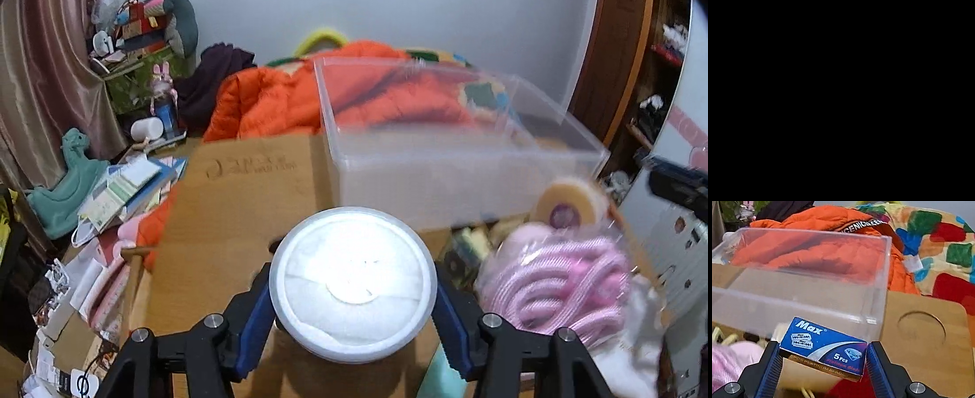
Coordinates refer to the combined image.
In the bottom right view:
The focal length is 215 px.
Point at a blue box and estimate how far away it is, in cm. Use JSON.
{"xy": [824, 353], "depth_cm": 11.4}
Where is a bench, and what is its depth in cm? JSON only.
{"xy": [936, 362], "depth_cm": 21.8}
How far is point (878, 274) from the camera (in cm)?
31.5
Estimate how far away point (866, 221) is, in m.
0.479
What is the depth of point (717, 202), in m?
1.691
